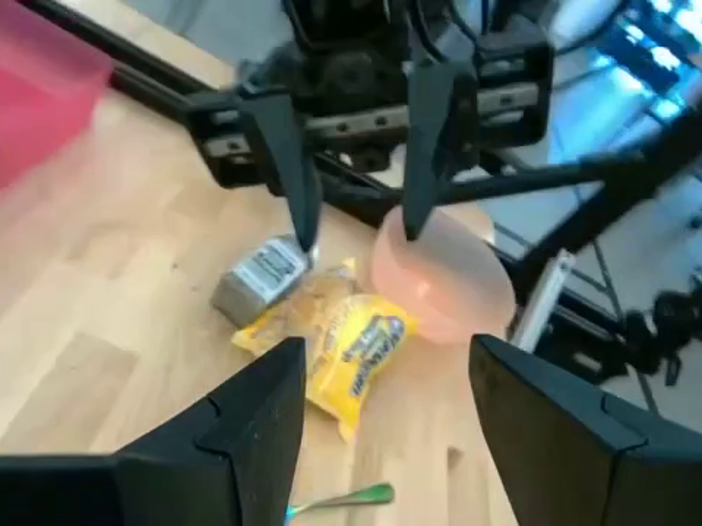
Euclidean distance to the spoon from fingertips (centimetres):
31.1
